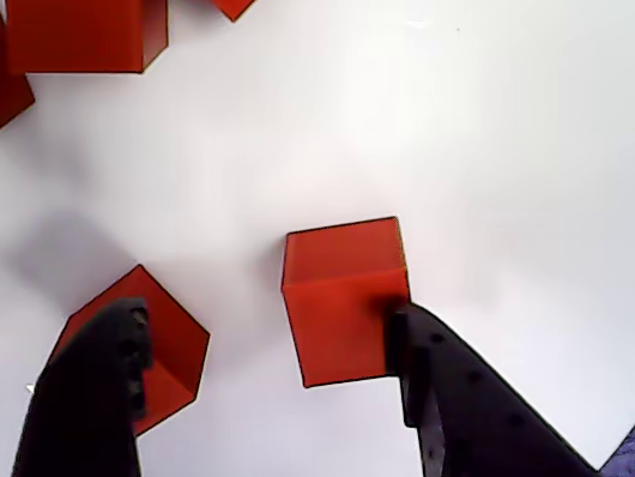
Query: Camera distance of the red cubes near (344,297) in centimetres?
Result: 11.1
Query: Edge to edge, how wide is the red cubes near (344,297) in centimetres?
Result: 2.1
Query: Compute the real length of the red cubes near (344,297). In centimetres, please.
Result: 3.0
